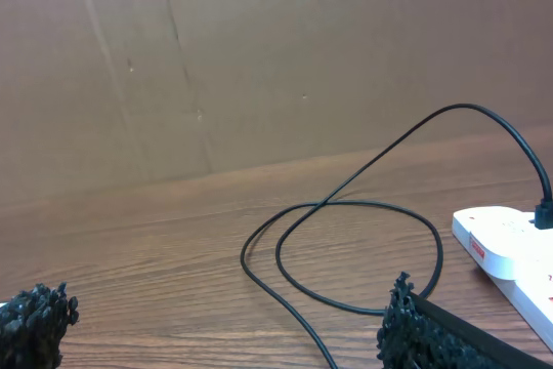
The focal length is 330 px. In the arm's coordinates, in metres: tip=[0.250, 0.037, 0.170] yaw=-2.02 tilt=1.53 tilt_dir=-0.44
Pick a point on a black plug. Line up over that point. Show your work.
Black plug: at (545, 221)
Where the gripper would land: below the picture
Error right in the picture ≈ 0.224 m
Error up in the picture ≈ 0.149 m
Picture right, in the arm's axes = (cos(yaw), sin(yaw)) = (cos(-2.02), sin(-2.02)) = (-0.434, -0.901)
Picture up, in the arm's axes = (-sin(yaw), cos(yaw)) = (0.901, -0.434)
Move = error right × picture right + error up × picture up = 0.224 × (-0.434, -0.901) + 0.149 × (0.901, -0.434) = (0.037, -0.266) m
Target = tip + move = (0.250, 0.037) + (0.037, -0.266) = (0.287, -0.229) m
Distance to move = √(0.037² + (-0.266)²) = 0.269 m
Already lined up (within 0.02 m)? 0.269 ≥ 0.02, so no
